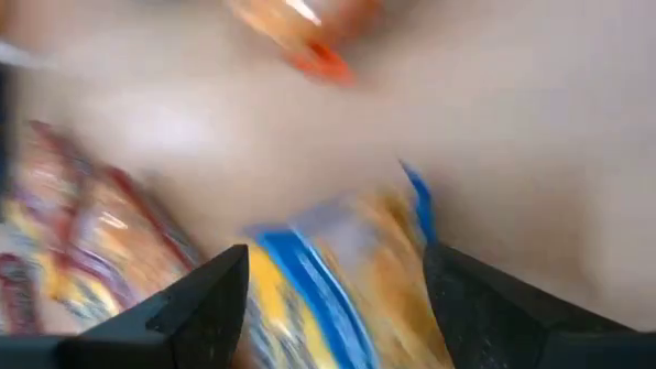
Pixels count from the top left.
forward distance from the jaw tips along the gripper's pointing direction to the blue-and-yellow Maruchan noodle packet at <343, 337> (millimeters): 16
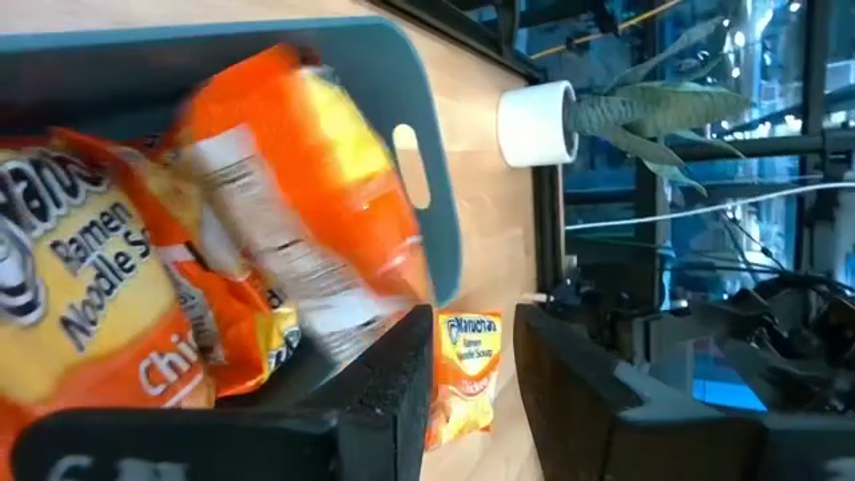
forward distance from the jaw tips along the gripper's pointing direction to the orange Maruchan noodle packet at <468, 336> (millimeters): 225
